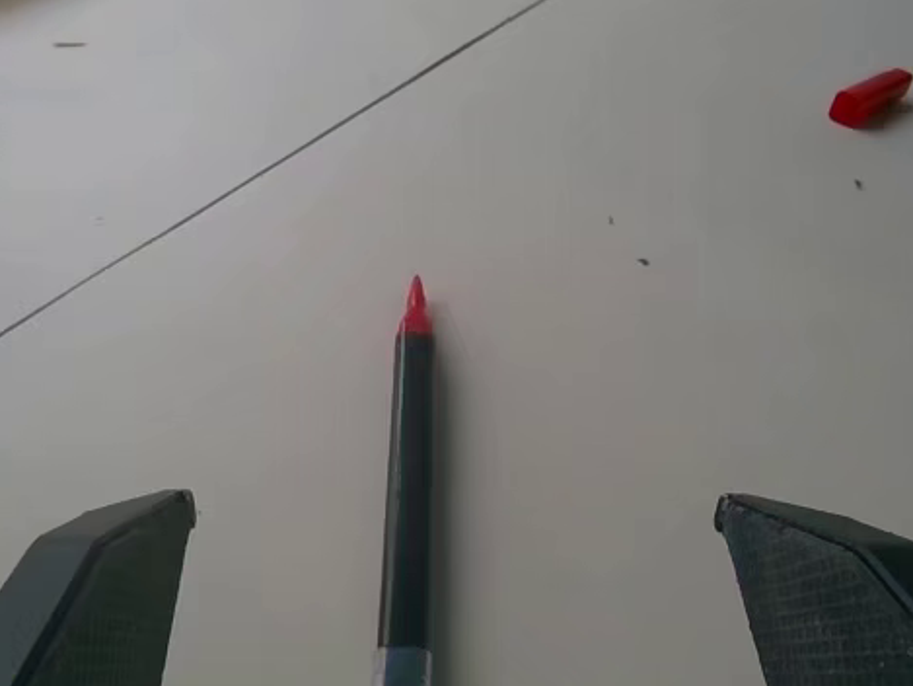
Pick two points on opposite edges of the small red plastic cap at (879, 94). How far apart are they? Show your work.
Real size ≈ 3.0 cm
Opposite edges: (831, 119), (911, 78)
Apparent size = √((911 - 831)² + (119 - 78)²) = 90 px
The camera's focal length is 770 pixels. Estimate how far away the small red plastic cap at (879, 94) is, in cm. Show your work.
Distance = focal length · real size / apparent size = 770 · 3.0 / 90 = 25.7 cm
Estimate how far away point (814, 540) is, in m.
0.08
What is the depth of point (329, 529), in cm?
18.3
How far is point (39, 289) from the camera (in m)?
0.23
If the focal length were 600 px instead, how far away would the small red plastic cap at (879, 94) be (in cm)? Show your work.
Distance = focal length · real size / apparent size = 600 · 3.0 / 90 = 20.0 cm
